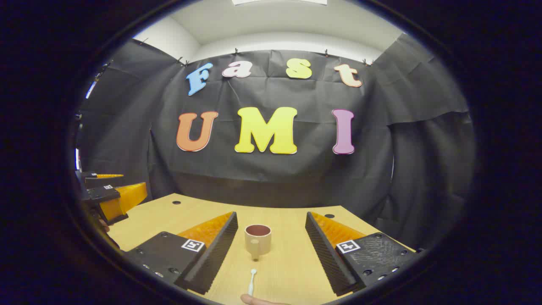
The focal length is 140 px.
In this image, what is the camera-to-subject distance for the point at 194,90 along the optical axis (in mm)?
815

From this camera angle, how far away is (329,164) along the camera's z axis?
28.97 inches

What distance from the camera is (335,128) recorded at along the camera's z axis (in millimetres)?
740

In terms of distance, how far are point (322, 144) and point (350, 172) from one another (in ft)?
0.871

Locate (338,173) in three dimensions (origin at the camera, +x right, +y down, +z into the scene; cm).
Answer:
(39.1, 11.2, 73.2)

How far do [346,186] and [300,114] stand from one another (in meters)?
0.579

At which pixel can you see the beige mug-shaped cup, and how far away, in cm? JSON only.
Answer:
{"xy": [258, 239], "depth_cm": 30.8}

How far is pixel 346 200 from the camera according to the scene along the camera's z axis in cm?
72.7

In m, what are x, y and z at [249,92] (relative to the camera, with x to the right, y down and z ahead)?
(-0.157, -0.484, 0.804)

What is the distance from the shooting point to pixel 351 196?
72.2cm

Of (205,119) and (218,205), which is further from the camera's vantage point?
(205,119)

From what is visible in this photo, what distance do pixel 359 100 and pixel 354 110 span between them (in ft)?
0.407

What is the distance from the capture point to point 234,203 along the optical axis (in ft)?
2.432

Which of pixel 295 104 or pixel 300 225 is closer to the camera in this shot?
pixel 300 225

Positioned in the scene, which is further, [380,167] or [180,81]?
[180,81]

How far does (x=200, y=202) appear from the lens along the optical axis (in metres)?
0.685

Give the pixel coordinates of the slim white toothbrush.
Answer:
(251, 284)

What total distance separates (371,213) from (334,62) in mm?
1424

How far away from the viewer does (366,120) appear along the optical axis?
722mm
